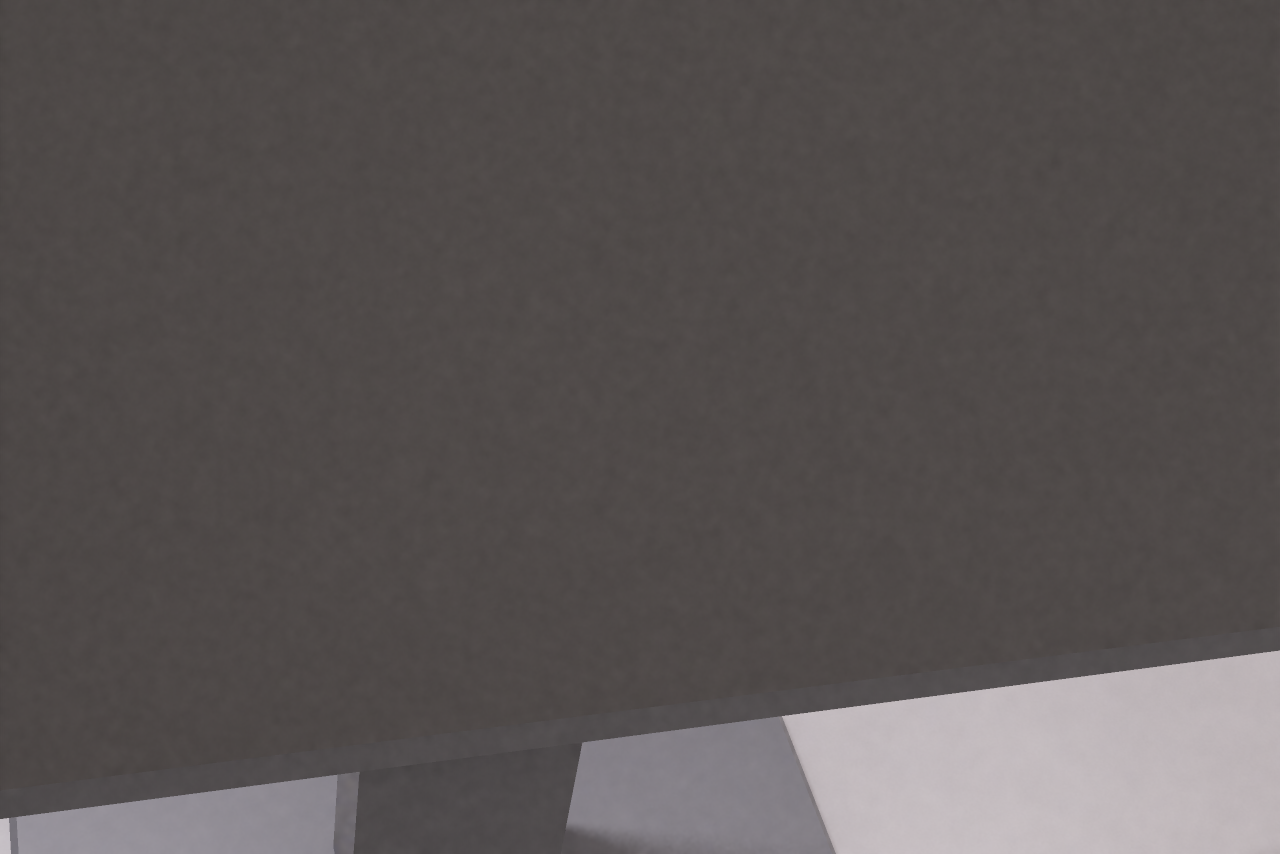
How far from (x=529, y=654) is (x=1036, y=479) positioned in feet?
0.394

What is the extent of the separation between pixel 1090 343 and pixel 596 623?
0.404 ft

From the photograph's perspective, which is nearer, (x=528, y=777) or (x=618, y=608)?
(x=618, y=608)

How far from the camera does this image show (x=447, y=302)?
36.4 centimetres

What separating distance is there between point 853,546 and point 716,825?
0.142 m

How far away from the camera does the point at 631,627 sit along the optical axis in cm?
44.5

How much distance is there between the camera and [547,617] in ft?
1.428

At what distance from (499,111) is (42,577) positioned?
0.436 ft

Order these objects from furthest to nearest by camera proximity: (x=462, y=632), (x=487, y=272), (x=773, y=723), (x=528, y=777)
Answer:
(x=773, y=723) → (x=528, y=777) → (x=462, y=632) → (x=487, y=272)

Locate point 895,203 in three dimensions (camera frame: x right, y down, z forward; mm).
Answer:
(48, -42, 376)

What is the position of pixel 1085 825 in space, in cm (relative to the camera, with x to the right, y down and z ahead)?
(13.2, 11.8, 58.8)

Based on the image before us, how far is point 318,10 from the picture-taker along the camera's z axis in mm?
314

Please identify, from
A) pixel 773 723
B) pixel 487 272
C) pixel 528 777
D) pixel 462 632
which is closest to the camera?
pixel 487 272

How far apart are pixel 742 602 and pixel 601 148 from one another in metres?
0.138

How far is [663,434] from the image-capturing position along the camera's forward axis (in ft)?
1.326

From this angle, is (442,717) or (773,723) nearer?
(442,717)

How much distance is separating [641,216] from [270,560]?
0.106 m

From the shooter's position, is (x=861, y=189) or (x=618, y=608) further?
(x=618, y=608)

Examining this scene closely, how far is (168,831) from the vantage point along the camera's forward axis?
531 mm

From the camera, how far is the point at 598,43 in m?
0.333

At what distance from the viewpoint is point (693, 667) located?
46.2 centimetres

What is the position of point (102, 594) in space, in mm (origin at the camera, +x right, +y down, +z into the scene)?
(-106, 33, 393)

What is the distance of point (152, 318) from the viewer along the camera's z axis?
0.349m
